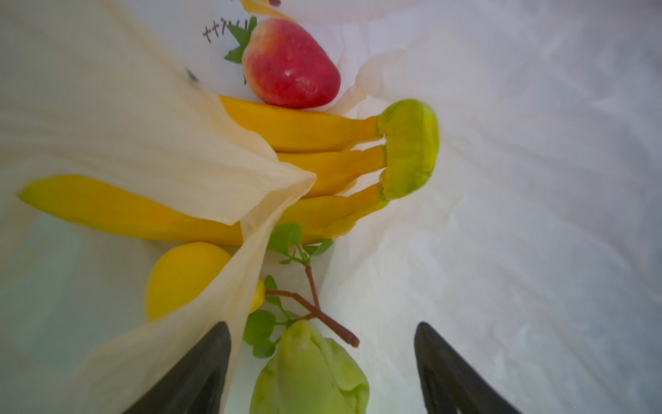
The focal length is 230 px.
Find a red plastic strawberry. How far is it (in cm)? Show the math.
Location: (289, 64)
Opposite edges: (251, 88), (311, 36)
Size in pixels = sqrt((311 - 251)^2 + (88 - 36)^2) = 79 px
Physical size ≈ 5.8 cm
Depth = focal length * physical size / size in pixels = 230 * 5.8 / 79 = 16.9 cm
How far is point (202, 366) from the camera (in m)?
0.074
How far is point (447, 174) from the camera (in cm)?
24.5
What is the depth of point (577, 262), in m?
0.254
